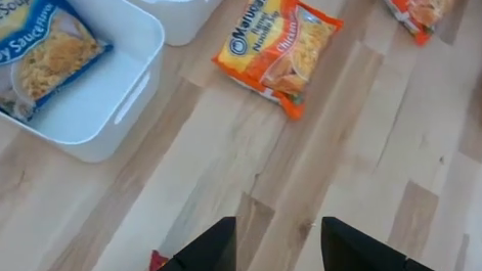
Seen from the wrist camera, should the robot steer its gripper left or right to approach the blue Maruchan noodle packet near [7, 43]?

left

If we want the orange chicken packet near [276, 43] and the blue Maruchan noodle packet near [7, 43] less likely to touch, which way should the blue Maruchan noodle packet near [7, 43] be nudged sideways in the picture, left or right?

left

